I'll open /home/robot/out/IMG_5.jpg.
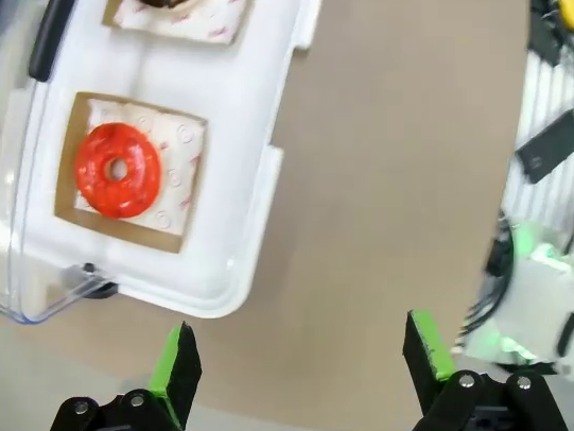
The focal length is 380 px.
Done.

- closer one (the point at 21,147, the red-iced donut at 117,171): point at 21,147
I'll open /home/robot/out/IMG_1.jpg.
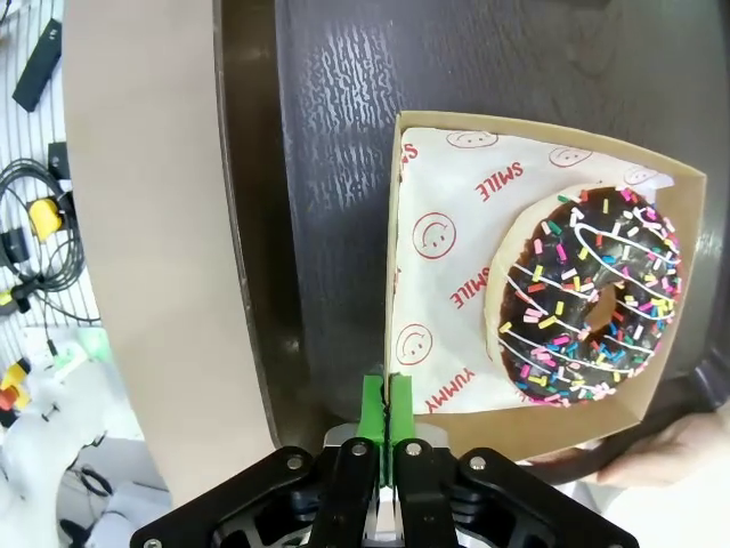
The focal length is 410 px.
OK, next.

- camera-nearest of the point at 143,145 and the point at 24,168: point at 143,145
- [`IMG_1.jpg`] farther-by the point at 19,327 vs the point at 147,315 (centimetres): 16.9
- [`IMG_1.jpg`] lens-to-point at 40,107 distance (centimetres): 47.3
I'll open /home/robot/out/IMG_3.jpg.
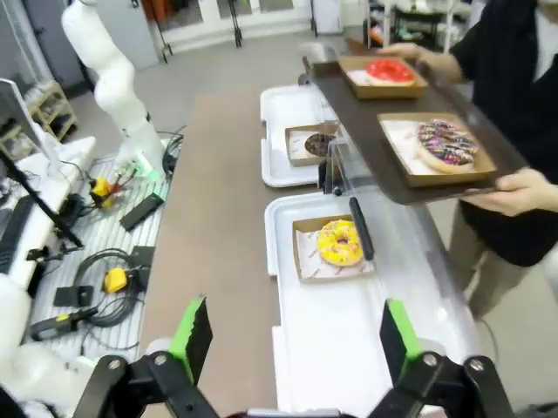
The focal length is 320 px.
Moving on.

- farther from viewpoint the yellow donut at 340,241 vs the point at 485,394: yellow donut at 340,241
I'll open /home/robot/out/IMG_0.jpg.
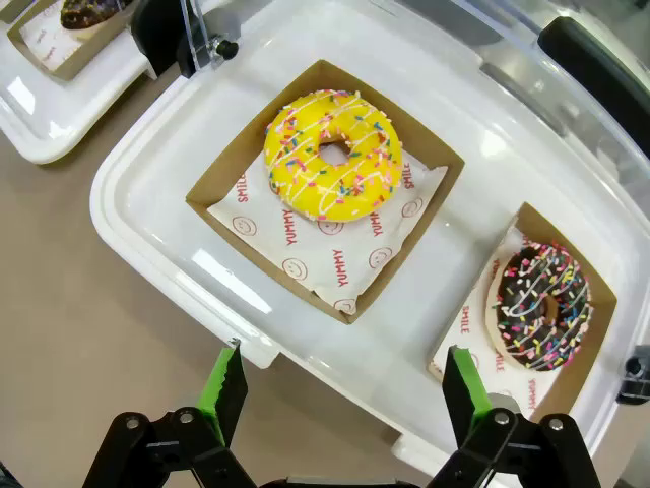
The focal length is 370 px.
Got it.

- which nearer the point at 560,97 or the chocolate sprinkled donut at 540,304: chocolate sprinkled donut at 540,304
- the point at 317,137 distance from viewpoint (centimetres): 23.2
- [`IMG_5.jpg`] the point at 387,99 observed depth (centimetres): 36.5
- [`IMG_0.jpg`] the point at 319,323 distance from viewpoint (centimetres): 23.9
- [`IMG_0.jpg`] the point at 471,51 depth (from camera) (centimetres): 27.6
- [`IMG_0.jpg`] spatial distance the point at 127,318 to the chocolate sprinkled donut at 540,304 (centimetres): 28.9
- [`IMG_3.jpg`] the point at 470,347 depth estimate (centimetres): 41.2
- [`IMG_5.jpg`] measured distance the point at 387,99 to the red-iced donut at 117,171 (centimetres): 27.7
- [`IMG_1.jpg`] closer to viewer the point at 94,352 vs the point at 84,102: point at 84,102
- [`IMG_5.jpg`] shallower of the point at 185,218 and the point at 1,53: point at 1,53
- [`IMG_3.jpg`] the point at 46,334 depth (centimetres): 65.3
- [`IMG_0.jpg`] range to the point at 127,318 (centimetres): 23.3
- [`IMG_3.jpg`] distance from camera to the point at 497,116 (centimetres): 48.5
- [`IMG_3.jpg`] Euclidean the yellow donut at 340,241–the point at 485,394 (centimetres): 51.9
